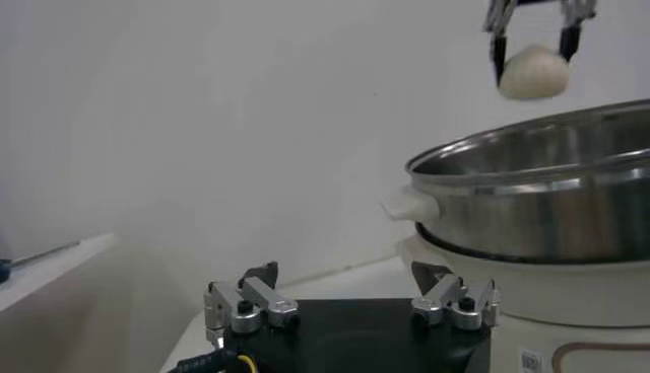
Judging from the image, how far is the spot at pixel 577,21 from the spot at pixel 428,76?
(A) 13 cm
(B) 28 cm
(C) 6 cm

B

From where the camera sits, does the spot at pixel 21,96 lie nearer than the spot at pixel 532,132?
(A) Yes
(B) No

B

What distance separates the spot at pixel 428,76 from the camera?
(A) 62 cm
(B) 38 cm

A

For this image, determine the depth of the spot at pixel 406,100.
(A) 13 cm
(B) 62 cm
(C) 29 cm

B

